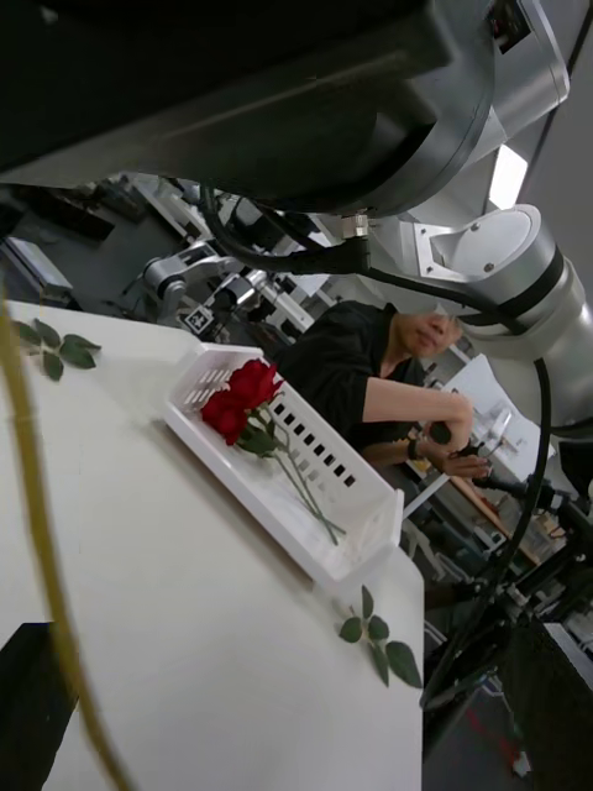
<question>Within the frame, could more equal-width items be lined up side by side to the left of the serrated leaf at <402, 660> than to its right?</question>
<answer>Yes</answer>
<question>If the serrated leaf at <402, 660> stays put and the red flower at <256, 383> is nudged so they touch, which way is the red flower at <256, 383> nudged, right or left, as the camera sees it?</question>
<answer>Right</answer>
